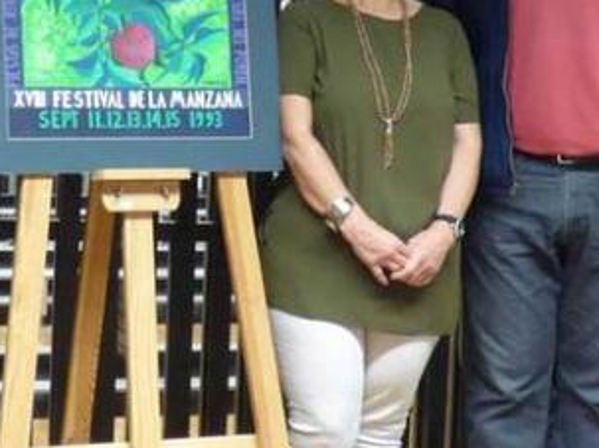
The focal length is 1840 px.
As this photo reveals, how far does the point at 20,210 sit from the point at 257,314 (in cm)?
48

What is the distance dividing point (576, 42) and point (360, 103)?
436 millimetres

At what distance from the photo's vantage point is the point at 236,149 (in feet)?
10.9

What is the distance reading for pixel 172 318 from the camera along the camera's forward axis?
412 centimetres

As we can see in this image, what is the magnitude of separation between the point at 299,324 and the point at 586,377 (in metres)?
0.62

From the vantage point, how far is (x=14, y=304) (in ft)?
10.3

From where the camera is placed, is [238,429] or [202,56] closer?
[202,56]

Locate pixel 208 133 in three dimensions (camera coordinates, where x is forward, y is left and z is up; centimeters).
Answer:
(331, 16, 16)

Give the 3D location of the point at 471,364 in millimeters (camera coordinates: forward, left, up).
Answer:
(3700, -340, -279)

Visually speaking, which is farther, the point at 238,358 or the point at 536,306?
the point at 238,358

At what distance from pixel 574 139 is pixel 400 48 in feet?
1.23

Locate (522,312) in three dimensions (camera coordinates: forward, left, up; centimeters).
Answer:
(361, -43, -17)

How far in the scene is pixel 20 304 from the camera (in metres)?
3.15

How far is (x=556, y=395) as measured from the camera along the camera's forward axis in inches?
147

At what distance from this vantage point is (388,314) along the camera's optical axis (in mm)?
3428

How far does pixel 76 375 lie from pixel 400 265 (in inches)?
27.3

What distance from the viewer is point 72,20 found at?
3216mm

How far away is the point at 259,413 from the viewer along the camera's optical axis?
11.0ft

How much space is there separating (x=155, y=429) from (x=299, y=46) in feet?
2.51

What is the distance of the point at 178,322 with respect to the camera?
4131 mm
